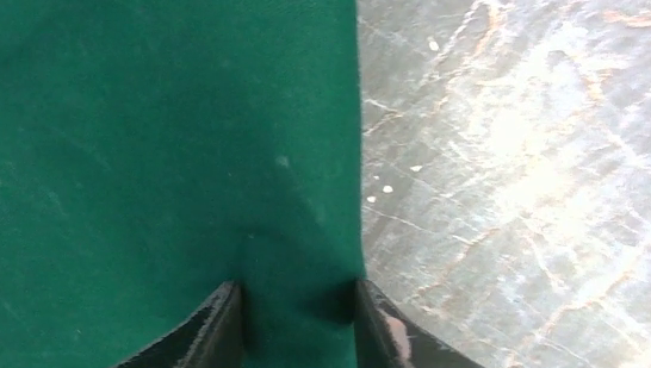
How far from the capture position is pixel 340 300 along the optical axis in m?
0.164

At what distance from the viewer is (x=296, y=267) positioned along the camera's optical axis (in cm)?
16.5

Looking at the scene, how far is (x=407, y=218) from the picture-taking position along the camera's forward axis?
0.680ft

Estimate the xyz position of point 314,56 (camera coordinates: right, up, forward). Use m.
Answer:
(-0.004, 0.039, 0.162)

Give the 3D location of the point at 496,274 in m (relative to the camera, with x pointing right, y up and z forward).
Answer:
(0.070, -0.038, 0.214)

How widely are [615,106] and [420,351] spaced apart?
0.157 m

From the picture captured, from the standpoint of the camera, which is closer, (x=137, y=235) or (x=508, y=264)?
(x=137, y=235)

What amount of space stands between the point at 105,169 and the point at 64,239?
0.028 meters

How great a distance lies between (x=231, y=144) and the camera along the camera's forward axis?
161 mm

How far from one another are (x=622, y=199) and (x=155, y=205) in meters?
0.179

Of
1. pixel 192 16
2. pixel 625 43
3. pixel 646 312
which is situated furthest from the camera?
pixel 646 312

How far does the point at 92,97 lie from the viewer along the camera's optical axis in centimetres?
15.8

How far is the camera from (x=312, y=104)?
0.164 metres

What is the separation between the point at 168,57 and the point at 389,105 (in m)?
0.083

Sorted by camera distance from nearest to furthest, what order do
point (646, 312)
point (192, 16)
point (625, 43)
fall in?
point (192, 16)
point (625, 43)
point (646, 312)

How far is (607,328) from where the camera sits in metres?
0.222

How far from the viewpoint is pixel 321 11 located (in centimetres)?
16.1

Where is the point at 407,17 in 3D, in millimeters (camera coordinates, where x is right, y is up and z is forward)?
(29, 59, 191)

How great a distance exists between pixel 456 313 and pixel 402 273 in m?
0.030

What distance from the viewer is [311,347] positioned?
0.537 feet

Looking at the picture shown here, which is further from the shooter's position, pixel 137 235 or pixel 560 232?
pixel 560 232

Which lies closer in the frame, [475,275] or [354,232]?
[354,232]

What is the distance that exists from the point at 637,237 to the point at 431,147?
0.311 ft
